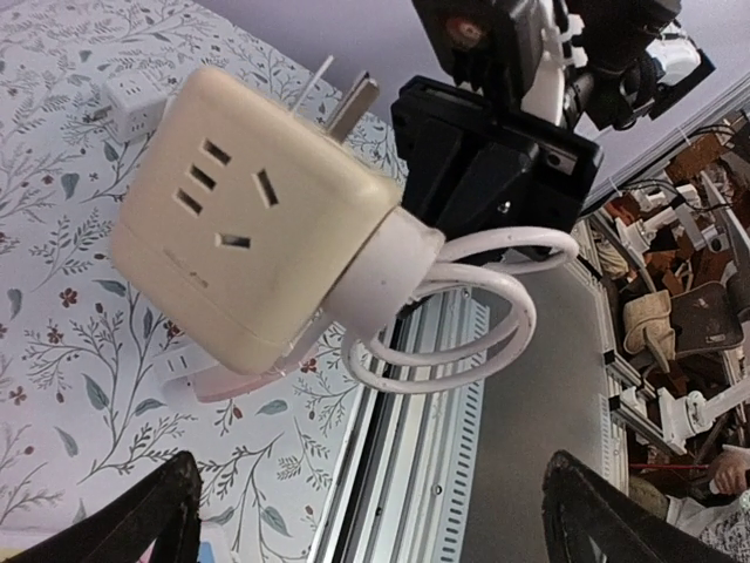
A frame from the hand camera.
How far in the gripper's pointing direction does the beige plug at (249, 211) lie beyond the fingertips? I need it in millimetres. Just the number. 14
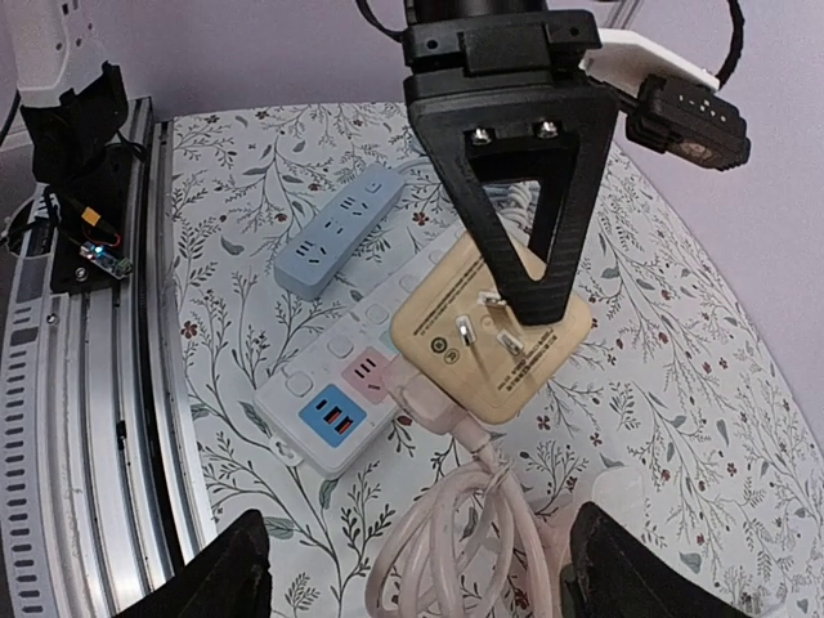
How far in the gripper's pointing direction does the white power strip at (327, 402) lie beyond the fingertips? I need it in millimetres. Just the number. 170
